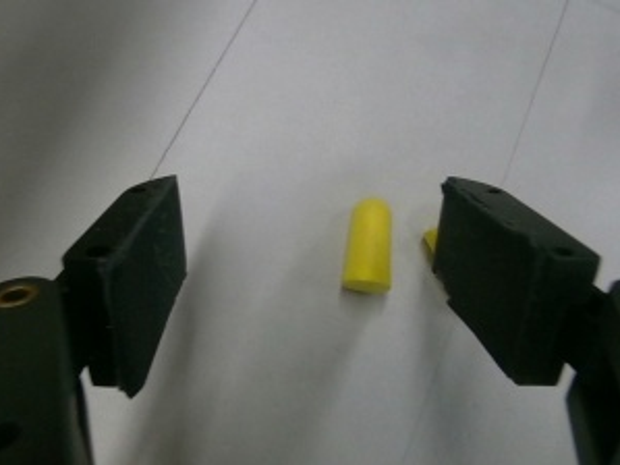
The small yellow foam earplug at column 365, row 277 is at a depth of 110 mm.
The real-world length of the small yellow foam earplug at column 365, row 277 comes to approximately 23 mm.
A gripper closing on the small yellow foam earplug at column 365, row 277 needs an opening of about 11 mm.
